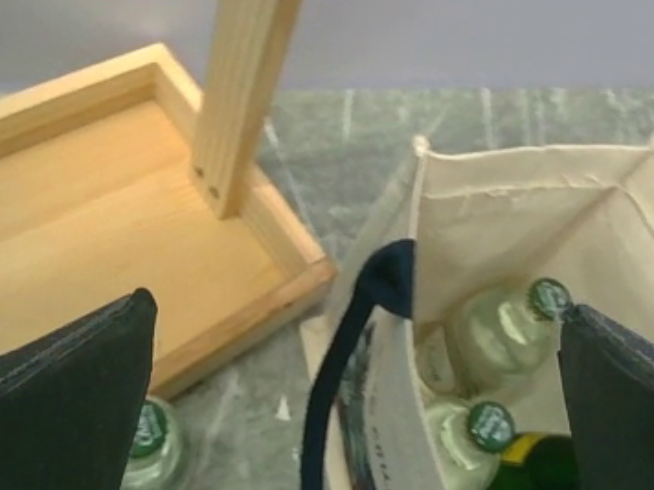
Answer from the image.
Q: Straight-line distance, point [70, 424] to point [357, 256], in millimeters?
A: Just about 322 mm.
Q: What distance is point [263, 68] from the camera at, in millimeters?
A: Roughly 417 mm.
Q: Which of point [552, 4] and point [557, 283] is at the greater distance from the camera?
A: Point [552, 4].
